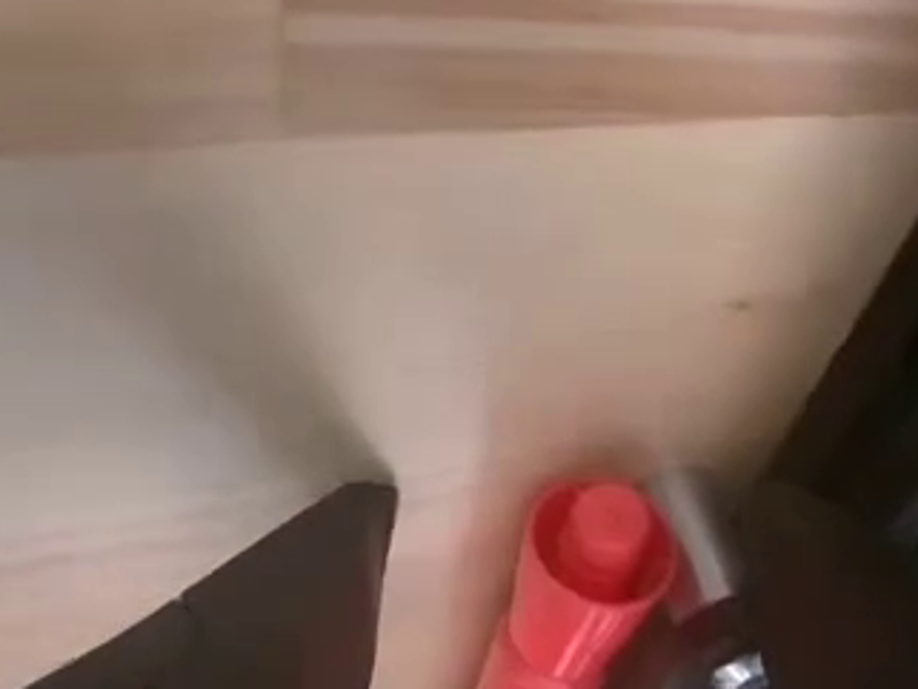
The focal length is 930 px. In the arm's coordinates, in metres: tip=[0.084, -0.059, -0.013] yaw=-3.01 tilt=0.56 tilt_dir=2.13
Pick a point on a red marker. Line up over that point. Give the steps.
Red marker: at (561, 630)
Where the gripper would land: (558, 495)
Error right in the picture: about -0.001 m
Error up in the picture: about -0.015 m
Picture right, in the arm's axes = (cos(yaw), sin(yaw)) = (cos(-3.01), sin(-3.01)) = (-0.991, -0.131)
Picture up, in the arm's axes = (-sin(yaw), cos(yaw)) = (0.131, -0.991)
Move = error right * picture right + error up * picture up = -0.001 * (-0.991, -0.131) + (-0.015) * (0.131, -0.991) = (-0.001, 0.015) m
Target = tip + move = (0.084, -0.059) + (-0.001, 0.015) = (0.083, -0.044) m
Distance to move = sqrt((-0.001)^2 + 0.015^2) = 0.015 m
Lined up before the move (within 0.02 m)? 0.015 < 0.02, so yes
